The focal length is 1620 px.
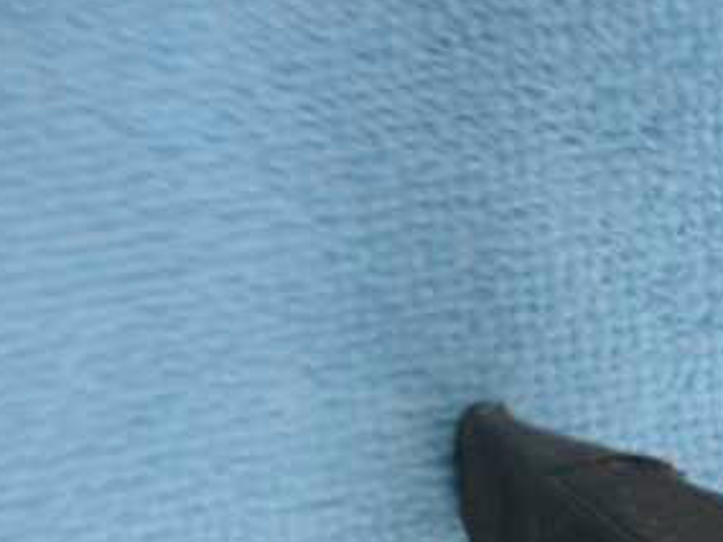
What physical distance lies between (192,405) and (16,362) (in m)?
0.016

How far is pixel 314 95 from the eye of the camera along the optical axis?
13.9 cm

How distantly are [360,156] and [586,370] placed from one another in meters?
0.028

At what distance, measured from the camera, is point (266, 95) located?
0.456 feet

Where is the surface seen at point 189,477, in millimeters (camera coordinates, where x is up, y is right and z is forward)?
(-19, -15, 145)

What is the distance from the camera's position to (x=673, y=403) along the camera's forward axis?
5.80 inches

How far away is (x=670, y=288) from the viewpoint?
0.477 feet

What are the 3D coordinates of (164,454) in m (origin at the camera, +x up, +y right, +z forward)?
(-0.017, -0.018, 0.145)

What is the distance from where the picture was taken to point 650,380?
14.7cm

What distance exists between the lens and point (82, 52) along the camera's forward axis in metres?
0.137

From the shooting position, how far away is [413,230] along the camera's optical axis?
0.142 meters

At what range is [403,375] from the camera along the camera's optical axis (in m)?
0.145

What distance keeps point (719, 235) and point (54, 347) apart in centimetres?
5.9

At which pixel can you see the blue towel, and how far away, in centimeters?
[230, 166], 14.0 centimeters
